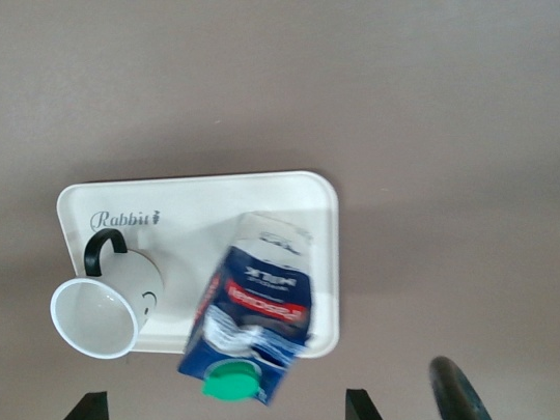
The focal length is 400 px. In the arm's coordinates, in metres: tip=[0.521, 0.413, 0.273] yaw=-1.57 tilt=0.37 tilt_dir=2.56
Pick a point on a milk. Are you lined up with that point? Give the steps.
Milk: at (251, 311)
Where the gripper would land: (294, 202)
Error right in the image ~ -0.007 m
Error up in the image ~ -0.015 m
Image right, in the arm's axes = (cos(yaw), sin(yaw)) = (cos(-1.57), sin(-1.57)) = (0.001, -1.000)
Image up, in the arm's axes = (-sin(yaw), cos(yaw)) = (1.000, 0.001)
Move = error right * image right + error up * image up = -0.007 * (0.001, -1.000) + (-0.015) * (1.000, 0.001) = (-0.015, 0.007) m
Target = tip + move = (0.521, 0.413) + (-0.015, 0.007) = (0.506, 0.420) m
Length of the move = sqrt((-0.015)**2 + 0.007**2) = 0.017 m
Lined up (within 0.02 m)? 0.017 < 0.02, so yes
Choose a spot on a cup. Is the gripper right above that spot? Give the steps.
Cup: at (105, 311)
Where the gripper would land: (294, 202)
Error right in the image ~ -0.201 m
Error up in the image ~ -0.121 m
Image right, in the arm's axes = (cos(yaw), sin(yaw)) = (cos(-1.57), sin(-1.57)) = (0.001, -1.000)
Image up, in the arm's axes = (-sin(yaw), cos(yaw)) = (1.000, 0.001)
Move = error right * image right + error up * image up = -0.201 * (0.001, -1.000) + (-0.121) * (1.000, 0.001) = (-0.121, 0.201) m
Target = tip + move = (0.521, 0.413) + (-0.121, 0.201) = (0.400, 0.614) m
Length of the move = sqrt((-0.121)**2 + 0.201**2) = 0.235 m
Lined up (within 0.02 m)? 0.235 >= 0.02, so no
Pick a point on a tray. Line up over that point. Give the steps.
Tray: at (190, 203)
Where the gripper would land: (294, 202)
Error right in the image ~ -0.109 m
Error up in the image ~ -0.007 m
Image right, in the arm's axes = (cos(yaw), sin(yaw)) = (cos(-1.57), sin(-1.57)) = (0.001, -1.000)
Image up, in the arm's axes = (-sin(yaw), cos(yaw)) = (1.000, 0.001)
Move = error right * image right + error up * image up = -0.109 * (0.001, -1.000) + (-0.007) * (1.000, 0.001) = (-0.007, 0.109) m
Target = tip + move = (0.521, 0.413) + (-0.007, 0.109) = (0.514, 0.522) m
Length of the move = sqrt((-0.007)**2 + 0.109**2) = 0.109 m
Already lined up (within 0.02 m)? 0.109 >= 0.02, so no
